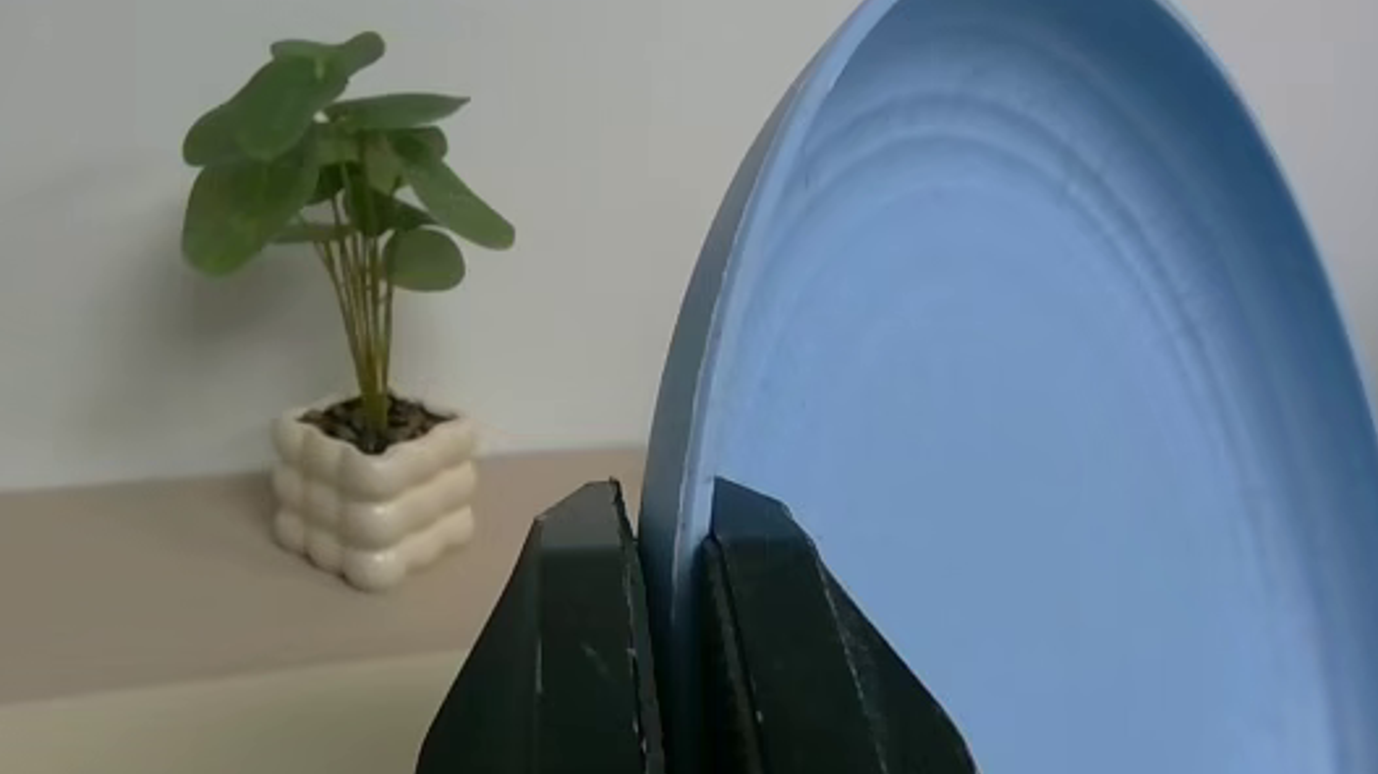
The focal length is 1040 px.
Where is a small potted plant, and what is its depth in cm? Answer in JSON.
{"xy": [307, 168], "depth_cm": 47.4}
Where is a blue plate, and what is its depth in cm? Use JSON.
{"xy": [1010, 325], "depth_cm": 16.2}
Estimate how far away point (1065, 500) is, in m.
0.168
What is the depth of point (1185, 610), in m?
0.189
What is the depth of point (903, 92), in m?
0.141
